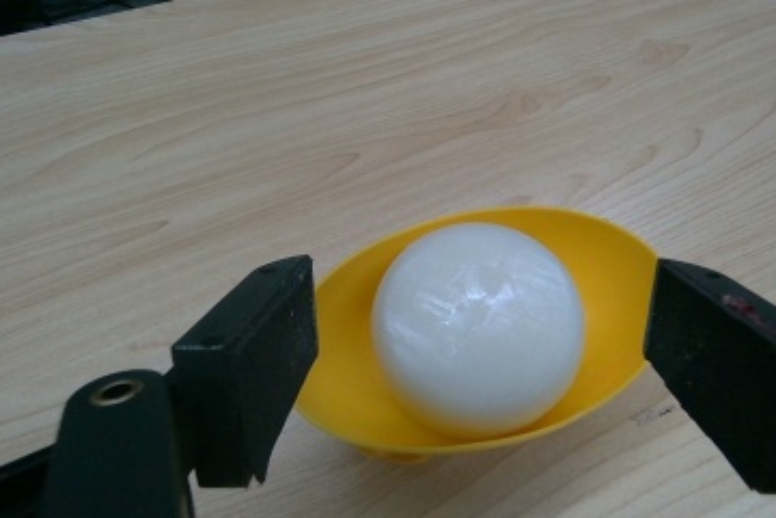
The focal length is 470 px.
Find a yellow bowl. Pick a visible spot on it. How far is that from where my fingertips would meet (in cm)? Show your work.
Where the fingertips would meet: at (475, 290), depth ≈ 11.4 cm
Yellow bowl: at (608, 268), depth ≈ 16.9 cm
Ahead = object depth - fingertip depth = 16.9 - 11.4 = 5.5 cm
Right of the fingertips ≈ 5.3 cm
Down from the fingertips ≈ -0.4 cm
Distance = √(ahead² + right² + down²) = √(5.5² + 5.3² + (-0.4)²) = 7.6 cm
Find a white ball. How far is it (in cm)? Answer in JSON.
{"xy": [477, 326], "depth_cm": 13.4}
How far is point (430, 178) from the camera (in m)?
0.242
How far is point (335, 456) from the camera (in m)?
0.175
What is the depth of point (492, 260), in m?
0.145
